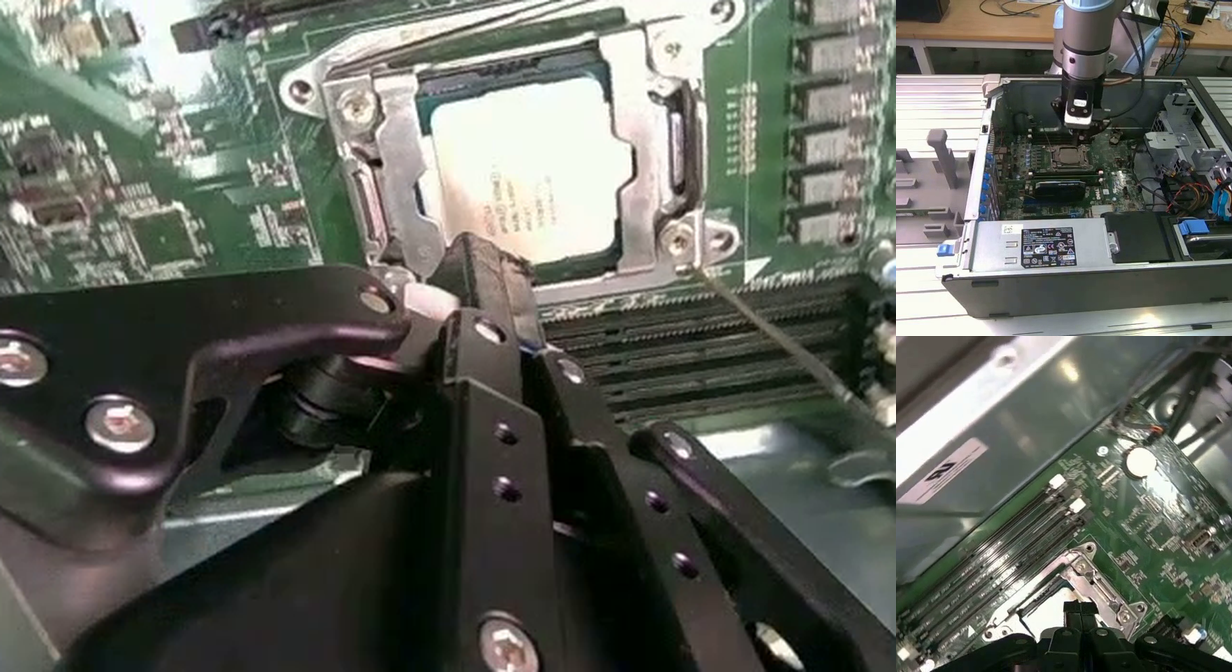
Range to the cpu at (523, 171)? Roughly 178 mm.
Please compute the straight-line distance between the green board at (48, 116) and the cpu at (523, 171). Roughly 115 mm.
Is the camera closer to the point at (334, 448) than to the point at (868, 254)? Yep.
